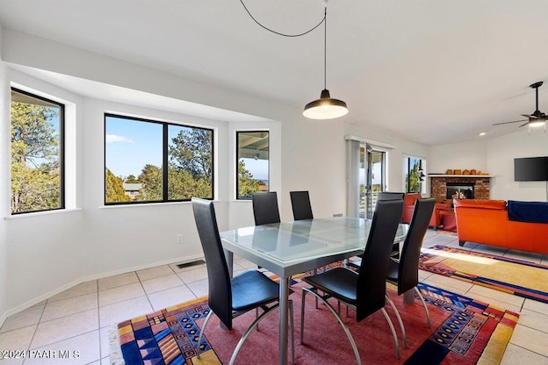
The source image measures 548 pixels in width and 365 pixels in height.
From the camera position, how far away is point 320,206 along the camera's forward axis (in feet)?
15.1

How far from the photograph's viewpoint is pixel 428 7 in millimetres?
2107

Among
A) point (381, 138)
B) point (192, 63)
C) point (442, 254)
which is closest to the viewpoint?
point (192, 63)

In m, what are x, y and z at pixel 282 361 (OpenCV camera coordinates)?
(0.05, 1.02, 1.36)

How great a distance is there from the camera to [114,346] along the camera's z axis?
177cm

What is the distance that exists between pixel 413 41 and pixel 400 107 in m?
2.19

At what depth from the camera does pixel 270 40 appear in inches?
95.6

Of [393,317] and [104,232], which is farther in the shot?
[104,232]

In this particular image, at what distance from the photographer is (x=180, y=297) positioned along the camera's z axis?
8.27 feet

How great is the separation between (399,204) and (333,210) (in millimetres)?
3312

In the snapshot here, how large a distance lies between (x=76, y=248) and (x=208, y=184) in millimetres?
1893

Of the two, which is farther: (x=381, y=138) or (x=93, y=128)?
(x=381, y=138)

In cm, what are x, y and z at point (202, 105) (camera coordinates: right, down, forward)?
(-95, -102, 320)

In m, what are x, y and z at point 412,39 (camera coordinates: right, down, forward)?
(1.46, -1.51, 2.55)

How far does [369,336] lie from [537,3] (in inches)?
126

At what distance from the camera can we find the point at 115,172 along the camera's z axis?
10.8ft

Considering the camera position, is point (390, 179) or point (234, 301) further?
point (390, 179)

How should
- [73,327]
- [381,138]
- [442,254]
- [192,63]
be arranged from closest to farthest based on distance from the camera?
[73,327]
[192,63]
[442,254]
[381,138]

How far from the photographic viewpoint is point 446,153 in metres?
8.52

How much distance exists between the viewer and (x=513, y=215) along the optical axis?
3922 millimetres

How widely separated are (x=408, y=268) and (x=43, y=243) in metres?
3.48

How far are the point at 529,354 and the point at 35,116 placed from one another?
4888mm

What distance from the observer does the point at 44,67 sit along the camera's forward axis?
7.20 feet
